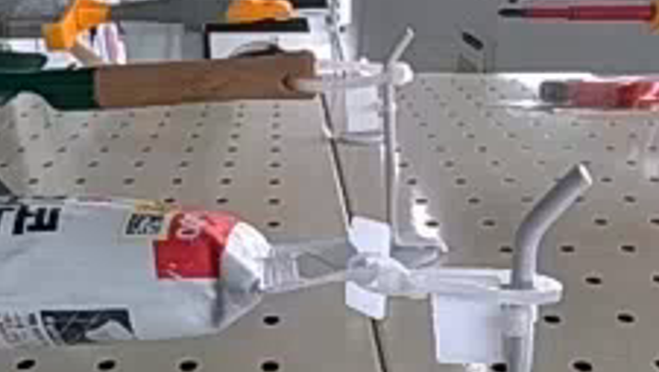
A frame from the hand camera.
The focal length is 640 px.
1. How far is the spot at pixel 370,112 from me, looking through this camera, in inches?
Roughly 10.8 inches.
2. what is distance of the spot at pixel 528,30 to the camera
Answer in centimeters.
Roughly 344.5 centimeters.
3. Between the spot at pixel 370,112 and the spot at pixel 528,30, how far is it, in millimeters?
It's about 3409 millimeters.
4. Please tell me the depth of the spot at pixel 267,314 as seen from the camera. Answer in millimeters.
Estimated at 249 millimeters.
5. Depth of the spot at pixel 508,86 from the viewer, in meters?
Roughly 0.613 meters.
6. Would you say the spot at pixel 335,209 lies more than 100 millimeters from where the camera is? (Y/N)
Y
